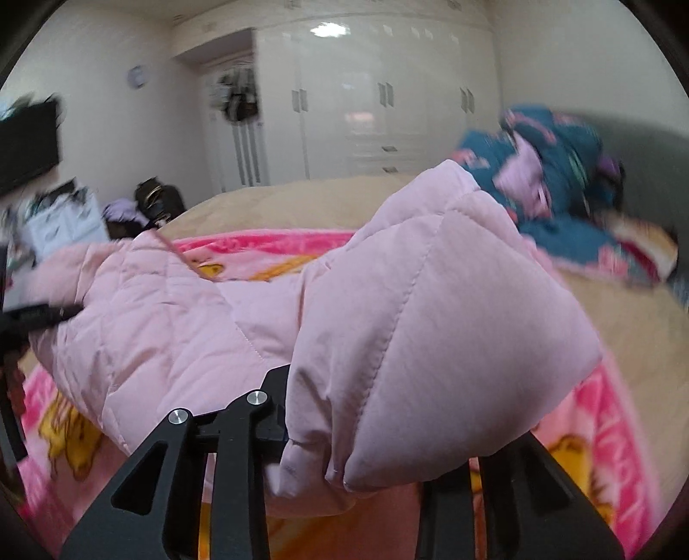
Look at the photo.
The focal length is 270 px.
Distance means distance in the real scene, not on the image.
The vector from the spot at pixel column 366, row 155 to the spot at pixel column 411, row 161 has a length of 0.43m.
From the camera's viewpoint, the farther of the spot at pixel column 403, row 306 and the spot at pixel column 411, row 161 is the spot at pixel column 411, row 161.
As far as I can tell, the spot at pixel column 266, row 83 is 1.91m from the camera.
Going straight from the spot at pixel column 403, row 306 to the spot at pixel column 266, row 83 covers 2.75m.
